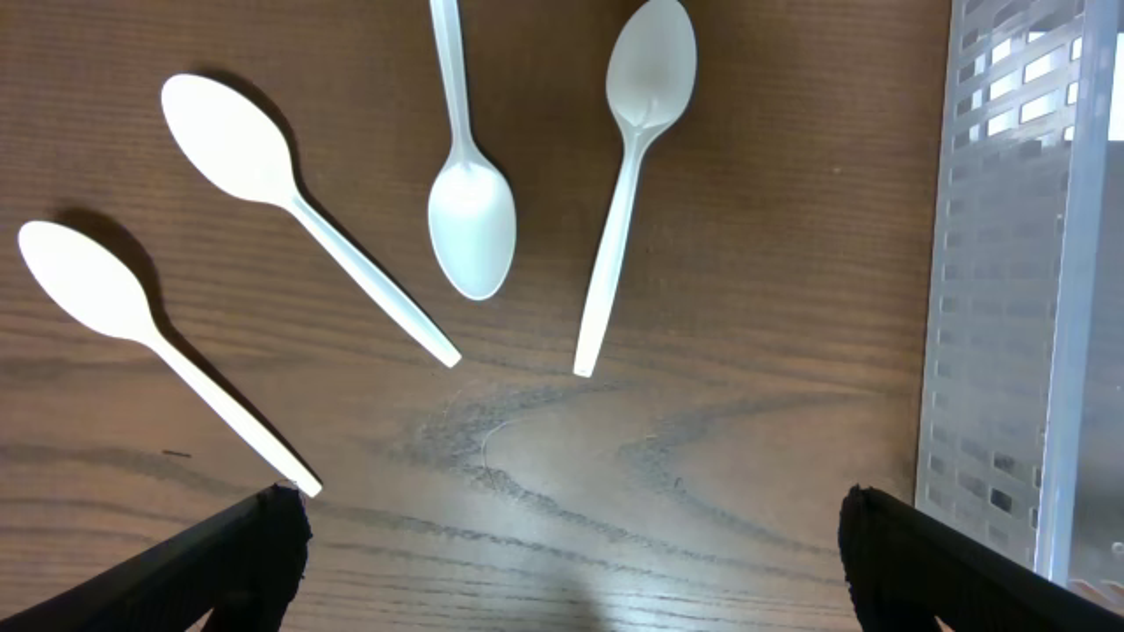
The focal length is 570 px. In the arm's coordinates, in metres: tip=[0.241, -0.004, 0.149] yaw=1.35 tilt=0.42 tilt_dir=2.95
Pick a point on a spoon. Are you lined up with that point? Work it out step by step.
Spoon: pixel (229, 137)
Going straight down, the gripper lands at: (569, 380)
Gap right in the image: about -0.148 m
Gap up in the image: about 0.104 m
Image right, in the arm's axes = (cos(yaw), sin(yaw)) = (cos(1.35), sin(1.35)) = (0.219, 0.976)
Image up, in the arm's axes = (-sin(yaw), cos(yaw)) = (-0.976, 0.219)
Move = gap right * image right + gap up * image up = -0.148 * (0.219, 0.976) + 0.104 * (-0.976, 0.219) = (-0.134, -0.122) m
New position = tip + move = (0.241, -0.004) + (-0.134, -0.122) = (0.107, -0.126) m
Length of the move = sqrt((-0.134)^2 + (-0.122)^2) = 0.181 m
Lined up (within 0.02 m)? 0.181 >= 0.02, so no
